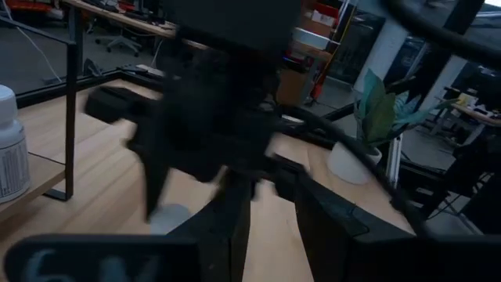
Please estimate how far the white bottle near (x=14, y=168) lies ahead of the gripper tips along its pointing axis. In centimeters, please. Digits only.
9.5
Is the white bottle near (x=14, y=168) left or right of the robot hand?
left
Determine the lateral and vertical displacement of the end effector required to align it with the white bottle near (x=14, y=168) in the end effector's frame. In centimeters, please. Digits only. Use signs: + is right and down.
[-21.2, 3.6]
